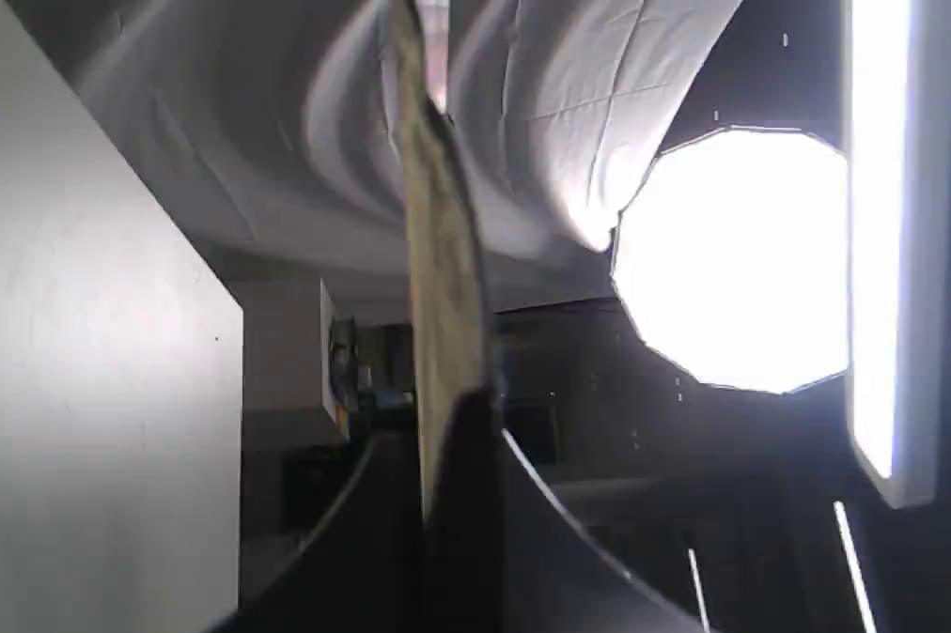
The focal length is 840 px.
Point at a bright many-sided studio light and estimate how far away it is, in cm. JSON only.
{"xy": [731, 247], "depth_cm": 273.7}
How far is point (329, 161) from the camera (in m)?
2.15
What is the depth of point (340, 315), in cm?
298.0
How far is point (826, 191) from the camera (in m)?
2.74
